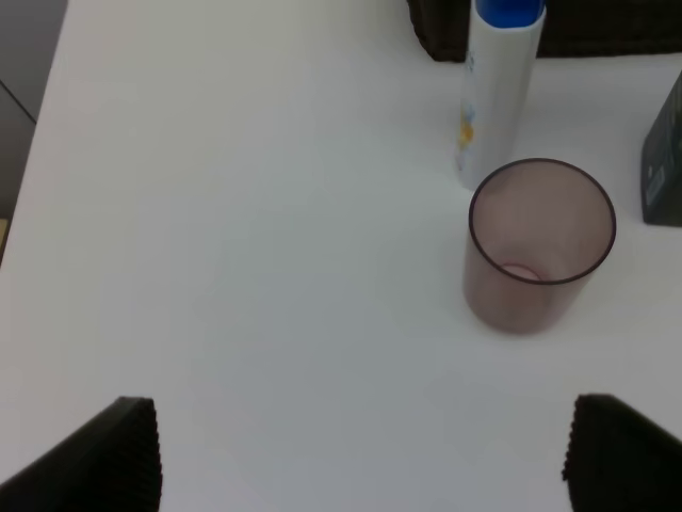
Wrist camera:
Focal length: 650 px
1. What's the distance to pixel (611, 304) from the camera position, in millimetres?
382 millimetres, roughly.
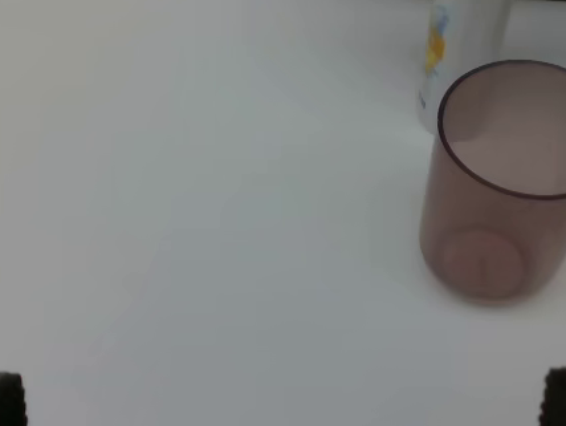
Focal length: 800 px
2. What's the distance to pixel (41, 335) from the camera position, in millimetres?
382 millimetres, roughly.
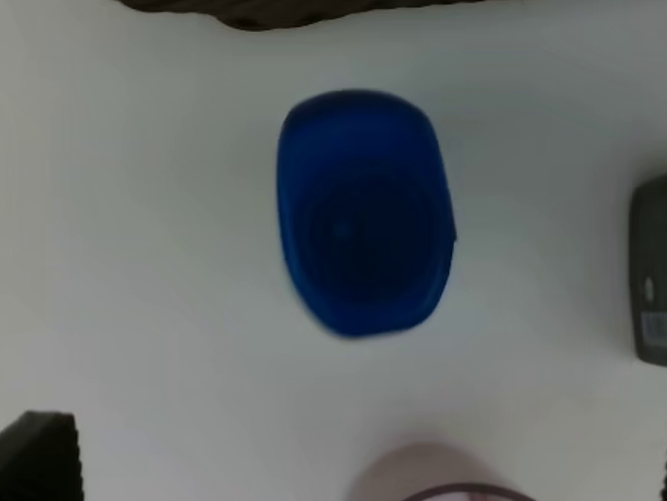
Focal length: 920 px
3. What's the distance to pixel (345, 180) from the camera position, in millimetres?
174 millimetres, roughly.
